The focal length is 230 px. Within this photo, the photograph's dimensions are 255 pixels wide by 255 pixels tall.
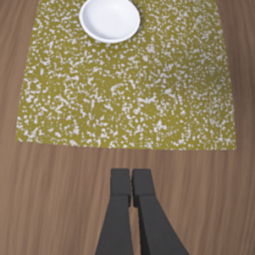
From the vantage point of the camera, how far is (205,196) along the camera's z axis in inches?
11.36

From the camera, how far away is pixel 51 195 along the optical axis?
253 mm

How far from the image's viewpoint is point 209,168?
0.970 feet

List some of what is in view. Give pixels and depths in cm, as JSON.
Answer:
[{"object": "bowl", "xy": [109, 18], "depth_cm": 29.7}]

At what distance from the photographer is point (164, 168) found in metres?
0.284

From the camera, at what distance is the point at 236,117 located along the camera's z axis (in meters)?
0.316

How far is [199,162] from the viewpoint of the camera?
0.965 feet

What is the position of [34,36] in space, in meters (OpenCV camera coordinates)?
(-0.125, -0.122, 0.276)

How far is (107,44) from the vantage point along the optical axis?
29.4 cm

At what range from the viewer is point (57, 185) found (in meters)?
0.256
